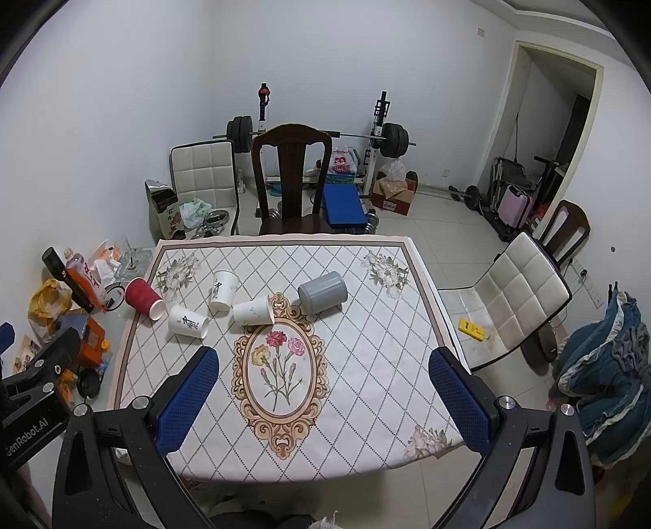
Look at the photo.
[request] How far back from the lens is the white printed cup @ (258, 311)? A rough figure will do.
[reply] 56 cm
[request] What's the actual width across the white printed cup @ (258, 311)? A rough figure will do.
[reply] 6 cm
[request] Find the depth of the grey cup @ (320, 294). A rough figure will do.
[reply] 59 cm
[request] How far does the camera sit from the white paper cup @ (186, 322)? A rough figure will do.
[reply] 52 cm
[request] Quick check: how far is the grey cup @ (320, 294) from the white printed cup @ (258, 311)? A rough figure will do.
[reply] 15 cm
